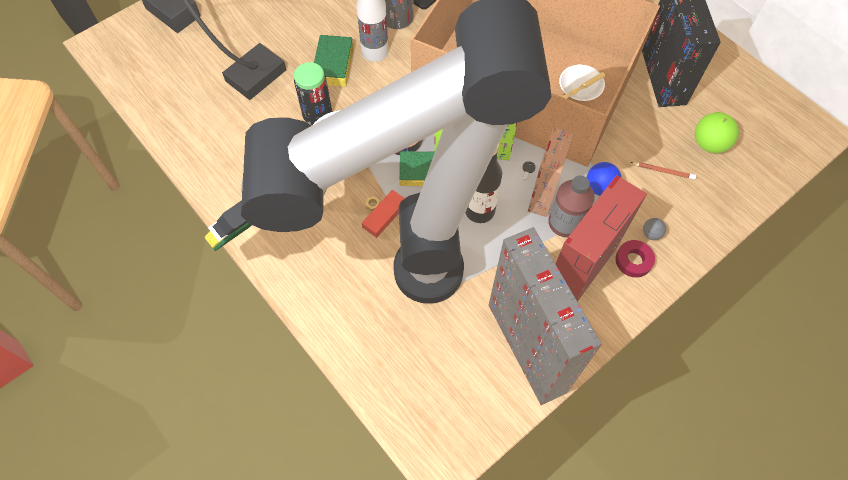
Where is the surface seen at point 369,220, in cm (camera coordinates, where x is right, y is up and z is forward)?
(-10.4, 3.7, 136.9)

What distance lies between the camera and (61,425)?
5.970 ft

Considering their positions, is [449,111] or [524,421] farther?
[524,421]

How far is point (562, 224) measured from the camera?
133.9cm

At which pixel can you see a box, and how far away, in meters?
(598, 234), 1.142 meters

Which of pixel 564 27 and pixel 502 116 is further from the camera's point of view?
pixel 564 27

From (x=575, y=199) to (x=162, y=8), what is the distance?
0.994m

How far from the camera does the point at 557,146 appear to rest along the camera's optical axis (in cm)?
127.5

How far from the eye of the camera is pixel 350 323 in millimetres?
1300

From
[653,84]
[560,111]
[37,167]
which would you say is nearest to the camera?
[560,111]

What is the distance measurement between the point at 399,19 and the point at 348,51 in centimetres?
14.0

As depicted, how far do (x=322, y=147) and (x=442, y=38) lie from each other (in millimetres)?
795

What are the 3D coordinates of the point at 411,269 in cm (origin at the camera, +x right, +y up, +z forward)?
(-2.1, -4.9, 119.7)

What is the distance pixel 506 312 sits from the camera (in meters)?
1.214

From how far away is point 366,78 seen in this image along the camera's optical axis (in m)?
1.548

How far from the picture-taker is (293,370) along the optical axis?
1.885 metres

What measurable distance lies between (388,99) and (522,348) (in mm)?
555

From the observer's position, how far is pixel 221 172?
4.729 feet
